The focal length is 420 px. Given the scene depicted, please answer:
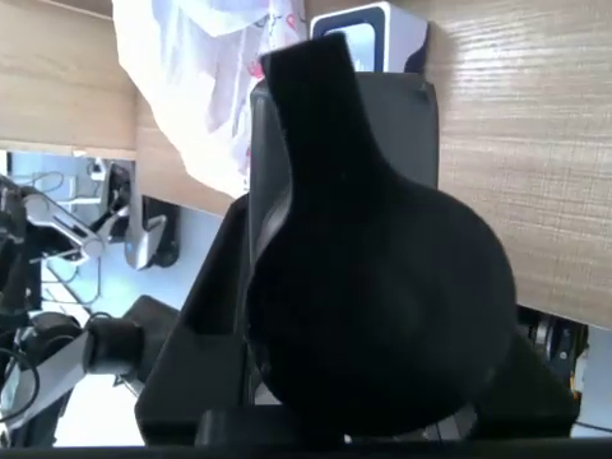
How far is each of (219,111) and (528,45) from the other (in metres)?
0.425

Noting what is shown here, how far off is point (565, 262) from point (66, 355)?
0.578 m

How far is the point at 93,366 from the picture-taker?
0.575 meters

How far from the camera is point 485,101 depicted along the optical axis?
0.368 metres

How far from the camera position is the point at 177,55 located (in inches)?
22.69

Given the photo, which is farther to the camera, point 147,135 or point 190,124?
point 147,135

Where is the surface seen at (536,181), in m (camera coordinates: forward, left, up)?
(0.344, -0.184, 0.038)

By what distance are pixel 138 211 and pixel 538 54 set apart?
1849 millimetres

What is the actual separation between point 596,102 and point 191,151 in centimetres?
41.6

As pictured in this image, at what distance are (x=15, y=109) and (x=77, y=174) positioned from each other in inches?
93.46

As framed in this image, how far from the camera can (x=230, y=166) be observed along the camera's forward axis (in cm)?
51.4

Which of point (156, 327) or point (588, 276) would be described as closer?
point (588, 276)

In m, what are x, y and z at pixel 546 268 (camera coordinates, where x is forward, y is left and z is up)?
(0.343, -0.192, -0.031)

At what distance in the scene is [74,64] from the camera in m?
0.761

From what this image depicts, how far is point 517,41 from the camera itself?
348mm

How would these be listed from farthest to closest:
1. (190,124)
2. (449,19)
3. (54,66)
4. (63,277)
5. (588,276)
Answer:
(63,277) → (54,66) → (190,124) → (449,19) → (588,276)

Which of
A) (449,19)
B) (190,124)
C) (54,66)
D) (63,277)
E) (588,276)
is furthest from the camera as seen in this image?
(63,277)

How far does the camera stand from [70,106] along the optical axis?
0.780 metres

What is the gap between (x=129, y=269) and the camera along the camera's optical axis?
2.477m

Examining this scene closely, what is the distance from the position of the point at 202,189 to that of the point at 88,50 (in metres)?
0.377

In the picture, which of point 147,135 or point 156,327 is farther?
point 147,135

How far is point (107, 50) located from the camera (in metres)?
0.792

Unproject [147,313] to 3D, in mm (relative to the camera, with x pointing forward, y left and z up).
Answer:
(637, 247, -130)
